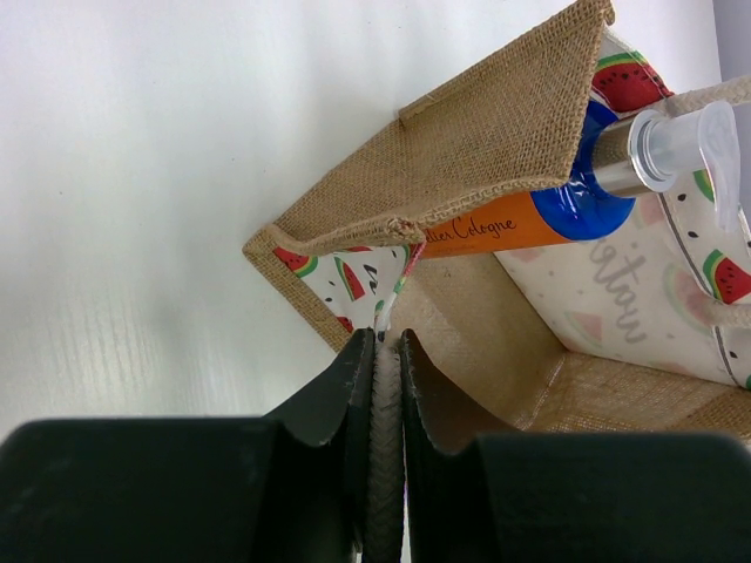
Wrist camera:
### If the end effector travels 15 cm straight along where it's pointed, does it stop short of the canvas bag at x=488, y=135?
A) Yes
B) No
B) No

### Relative to where the hand is now, is the canvas bag at x=488, y=135 left or right?
A) right
B) left
A) right

